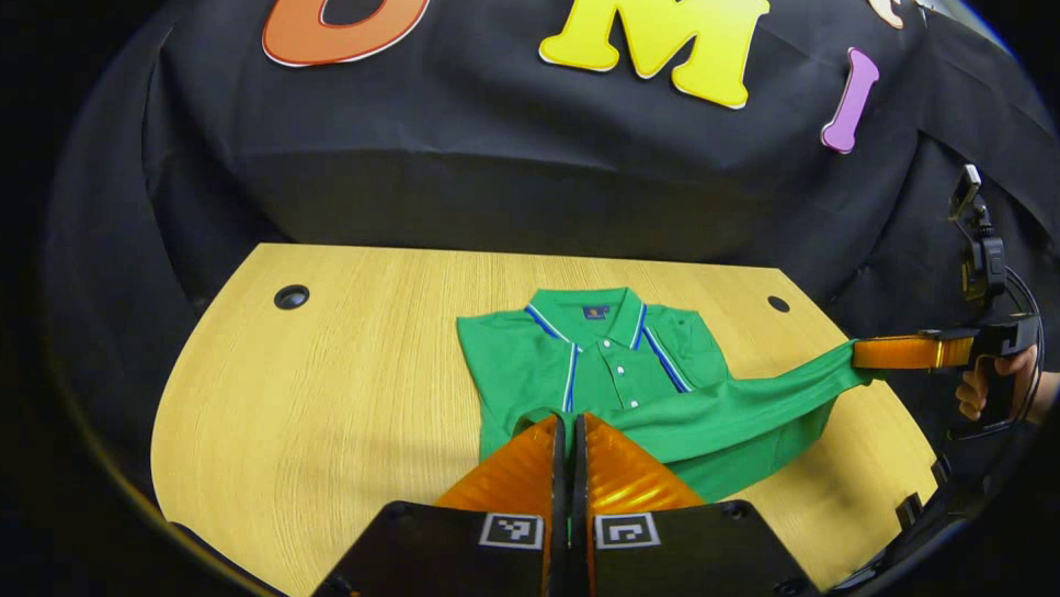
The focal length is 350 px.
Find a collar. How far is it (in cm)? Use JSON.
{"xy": [558, 304], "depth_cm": 44.4}
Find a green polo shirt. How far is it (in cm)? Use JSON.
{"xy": [606, 353], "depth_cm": 38.4}
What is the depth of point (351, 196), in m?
0.420
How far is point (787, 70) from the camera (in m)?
0.414
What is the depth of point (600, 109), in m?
0.424
